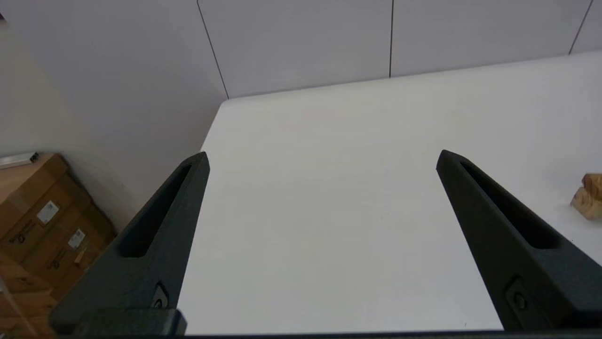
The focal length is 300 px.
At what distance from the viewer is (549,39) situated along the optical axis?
0.666m

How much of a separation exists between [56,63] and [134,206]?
1.760ft

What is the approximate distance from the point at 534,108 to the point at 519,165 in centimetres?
18.1

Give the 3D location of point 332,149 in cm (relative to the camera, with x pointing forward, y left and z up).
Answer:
(53.7, -4.7, 4.3)

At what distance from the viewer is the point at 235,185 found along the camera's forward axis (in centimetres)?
49.6

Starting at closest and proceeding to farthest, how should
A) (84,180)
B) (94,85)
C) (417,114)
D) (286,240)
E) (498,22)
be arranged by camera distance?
1. (286,240)
2. (417,114)
3. (498,22)
4. (94,85)
5. (84,180)

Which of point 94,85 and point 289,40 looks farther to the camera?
point 94,85

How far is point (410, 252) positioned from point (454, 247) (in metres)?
0.052

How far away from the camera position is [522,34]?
0.659 meters

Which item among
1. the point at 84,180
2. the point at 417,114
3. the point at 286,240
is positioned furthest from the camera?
the point at 84,180

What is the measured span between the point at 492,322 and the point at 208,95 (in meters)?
0.716

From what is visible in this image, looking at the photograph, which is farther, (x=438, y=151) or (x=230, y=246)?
(x=438, y=151)

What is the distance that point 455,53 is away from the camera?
686 mm

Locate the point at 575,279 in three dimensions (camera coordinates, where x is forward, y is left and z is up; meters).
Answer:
(0.065, -0.058, -0.023)

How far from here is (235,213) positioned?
44.9 centimetres

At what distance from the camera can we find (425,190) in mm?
435

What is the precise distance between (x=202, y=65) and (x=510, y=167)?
2.137 ft

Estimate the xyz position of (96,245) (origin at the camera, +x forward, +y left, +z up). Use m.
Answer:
(1.087, 0.755, -0.259)

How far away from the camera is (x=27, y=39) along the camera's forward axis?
26.47 inches

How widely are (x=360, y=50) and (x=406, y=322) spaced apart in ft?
1.870

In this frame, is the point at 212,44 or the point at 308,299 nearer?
the point at 308,299

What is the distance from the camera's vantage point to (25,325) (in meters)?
1.012

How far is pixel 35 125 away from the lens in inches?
34.52
